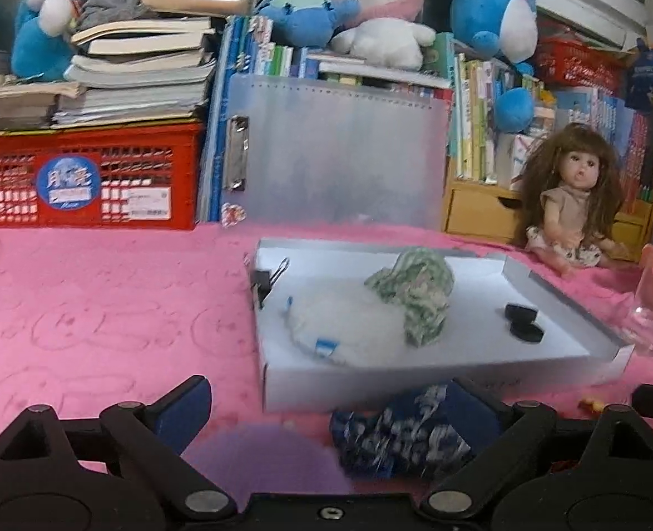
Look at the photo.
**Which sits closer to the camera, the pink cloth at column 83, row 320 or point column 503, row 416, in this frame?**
point column 503, row 416

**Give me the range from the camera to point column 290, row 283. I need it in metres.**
0.396

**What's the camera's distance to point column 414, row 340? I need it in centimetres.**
31.5

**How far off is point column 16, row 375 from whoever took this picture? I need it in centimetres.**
21.5

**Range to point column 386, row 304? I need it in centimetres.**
31.6

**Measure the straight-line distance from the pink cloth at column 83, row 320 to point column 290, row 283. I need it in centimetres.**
19.4

